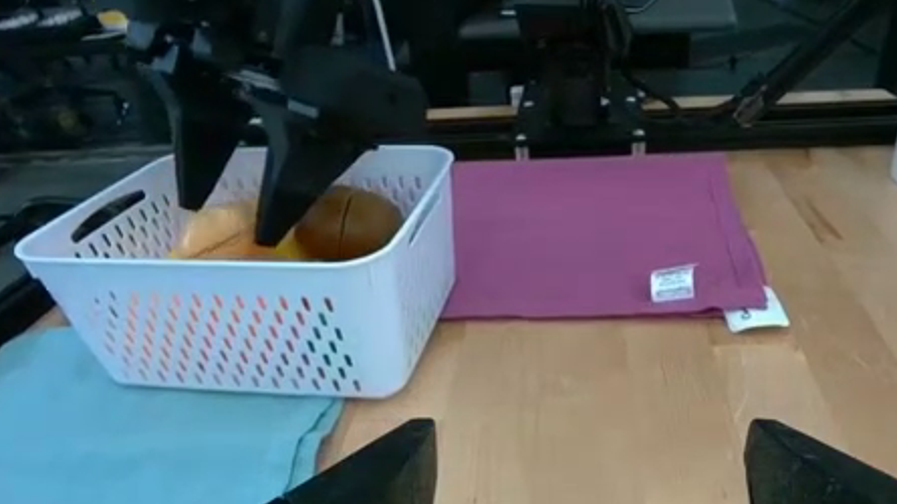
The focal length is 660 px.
lateral move to align with the perforated white plastic basket at (313, 329): Left 11cm
the perforated white plastic basket at (313, 329) depth along approach from the gripper tips: 19cm
